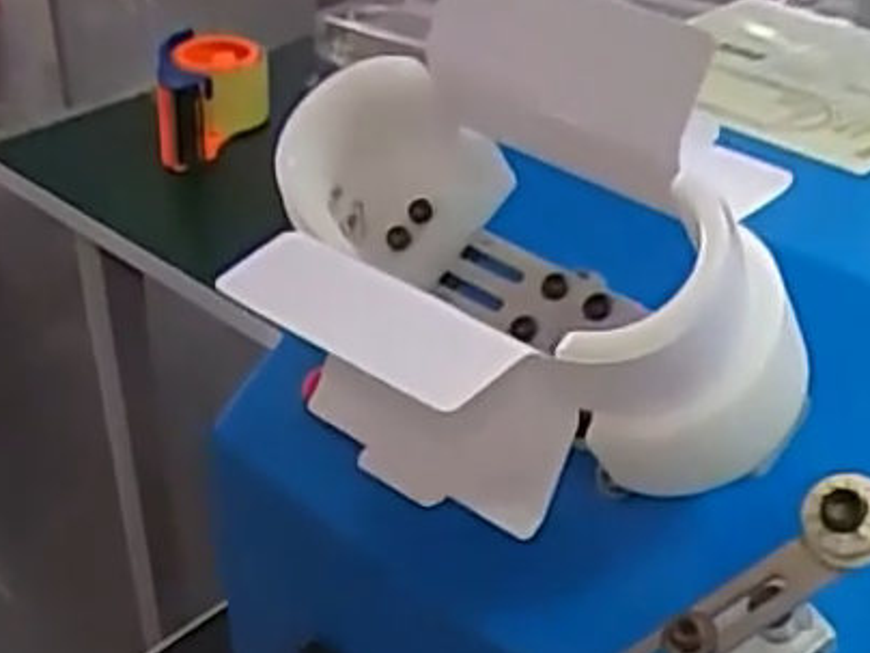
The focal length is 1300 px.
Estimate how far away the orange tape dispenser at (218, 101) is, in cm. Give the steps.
Opposite edges: (184, 29), (184, 172)
Real span ≈ 12.2 cm
Span in pixels = 172 − 29 = 143 px
Depth = focal length × real span ÷ span in pixels = 1300 × 12.2 ÷ 143 = 110.9 cm
